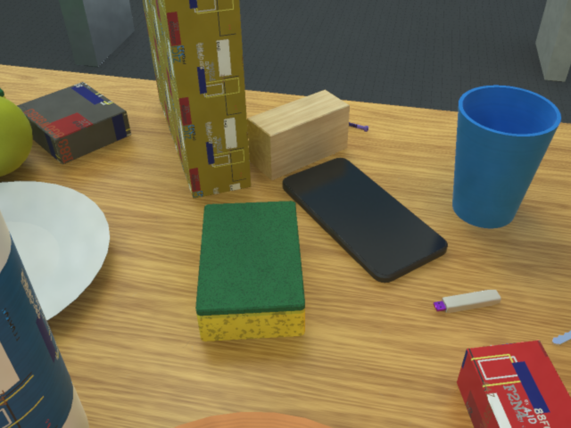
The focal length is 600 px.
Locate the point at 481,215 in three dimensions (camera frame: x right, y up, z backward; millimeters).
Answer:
(160, -1, -482)

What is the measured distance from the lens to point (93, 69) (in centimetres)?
232.4

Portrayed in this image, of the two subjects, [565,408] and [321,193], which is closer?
[565,408]

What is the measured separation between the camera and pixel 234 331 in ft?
1.311

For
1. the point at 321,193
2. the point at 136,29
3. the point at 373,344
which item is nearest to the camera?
the point at 373,344

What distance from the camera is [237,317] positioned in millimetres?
391

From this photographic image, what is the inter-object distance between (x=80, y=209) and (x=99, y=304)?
0.322ft

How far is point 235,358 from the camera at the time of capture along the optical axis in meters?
0.396

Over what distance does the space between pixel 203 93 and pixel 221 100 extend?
0.016 meters

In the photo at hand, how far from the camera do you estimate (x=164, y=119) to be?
627 millimetres

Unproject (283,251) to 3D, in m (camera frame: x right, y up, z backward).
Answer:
(-0.001, -0.026, -0.426)

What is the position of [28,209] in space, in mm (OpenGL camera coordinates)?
(-212, 4, -504)

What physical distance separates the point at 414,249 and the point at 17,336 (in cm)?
29.3

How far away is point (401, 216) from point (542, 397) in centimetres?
19.8

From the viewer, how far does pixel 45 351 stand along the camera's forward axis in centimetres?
29.2

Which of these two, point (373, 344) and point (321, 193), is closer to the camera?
point (373, 344)

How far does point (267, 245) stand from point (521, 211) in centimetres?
23.1

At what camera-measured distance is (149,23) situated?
0.568 m

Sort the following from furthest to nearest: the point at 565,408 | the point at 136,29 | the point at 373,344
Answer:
the point at 136,29 > the point at 373,344 > the point at 565,408

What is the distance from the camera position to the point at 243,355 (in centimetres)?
39.8

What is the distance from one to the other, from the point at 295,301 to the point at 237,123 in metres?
0.173

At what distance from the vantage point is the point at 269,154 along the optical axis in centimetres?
52.6
